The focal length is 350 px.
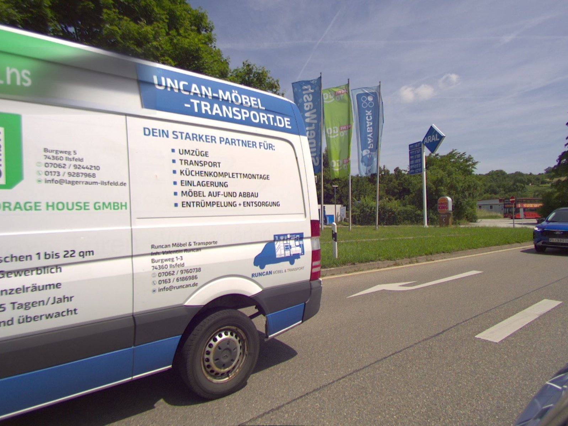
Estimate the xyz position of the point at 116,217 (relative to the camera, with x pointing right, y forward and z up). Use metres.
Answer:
(-1.13, 2.35, -0.03)

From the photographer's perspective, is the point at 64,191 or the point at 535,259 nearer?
the point at 64,191

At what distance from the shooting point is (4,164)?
1982 mm

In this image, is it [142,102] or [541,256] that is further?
[541,256]

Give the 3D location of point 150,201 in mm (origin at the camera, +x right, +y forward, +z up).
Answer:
(-955, 2486, 83)

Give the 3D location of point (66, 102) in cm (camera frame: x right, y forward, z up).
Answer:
(-140, 223, 69)

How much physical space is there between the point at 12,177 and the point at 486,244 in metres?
15.1

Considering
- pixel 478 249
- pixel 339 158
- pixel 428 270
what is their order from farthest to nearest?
1. pixel 339 158
2. pixel 478 249
3. pixel 428 270

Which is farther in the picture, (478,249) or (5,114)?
(478,249)

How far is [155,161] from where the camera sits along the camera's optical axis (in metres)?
2.57

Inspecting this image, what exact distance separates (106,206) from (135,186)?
0.76 ft

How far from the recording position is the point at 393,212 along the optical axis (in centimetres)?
3580

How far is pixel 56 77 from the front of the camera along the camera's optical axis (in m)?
2.20

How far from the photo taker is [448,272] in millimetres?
8753

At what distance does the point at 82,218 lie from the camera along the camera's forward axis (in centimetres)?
221

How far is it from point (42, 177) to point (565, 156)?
48.1 metres

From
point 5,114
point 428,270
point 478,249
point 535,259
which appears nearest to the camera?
point 5,114

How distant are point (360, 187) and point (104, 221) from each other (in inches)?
1731

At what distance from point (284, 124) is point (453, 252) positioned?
10.5 metres

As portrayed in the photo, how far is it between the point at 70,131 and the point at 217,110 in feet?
3.68

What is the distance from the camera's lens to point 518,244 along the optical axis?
1527 centimetres

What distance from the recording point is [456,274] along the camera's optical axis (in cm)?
855

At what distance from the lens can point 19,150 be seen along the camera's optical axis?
6.67 ft
